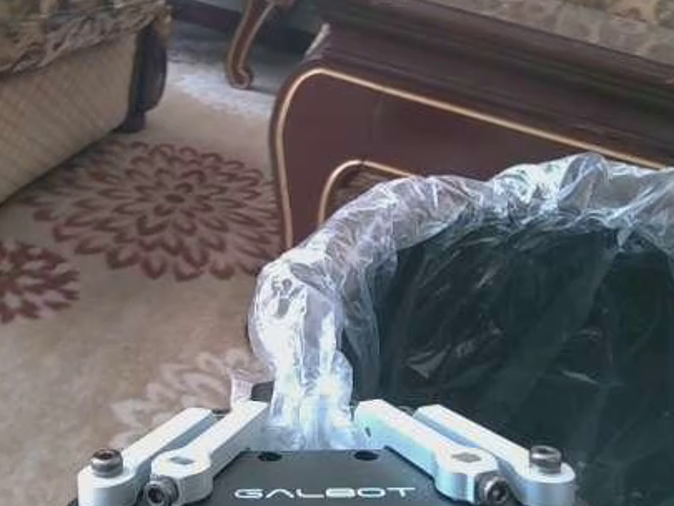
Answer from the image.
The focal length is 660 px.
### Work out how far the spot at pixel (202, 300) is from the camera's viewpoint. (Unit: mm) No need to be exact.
990

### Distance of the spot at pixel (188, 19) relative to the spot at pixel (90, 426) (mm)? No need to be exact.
2200

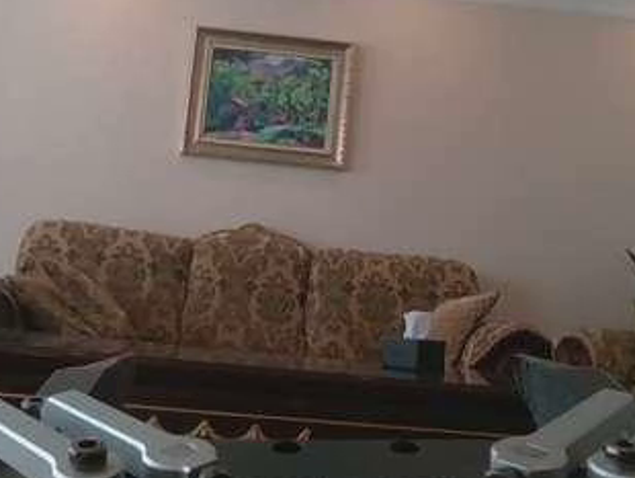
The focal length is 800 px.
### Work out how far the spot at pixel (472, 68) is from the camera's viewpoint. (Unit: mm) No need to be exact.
3926

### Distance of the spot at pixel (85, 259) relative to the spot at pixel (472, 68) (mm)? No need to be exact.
2054

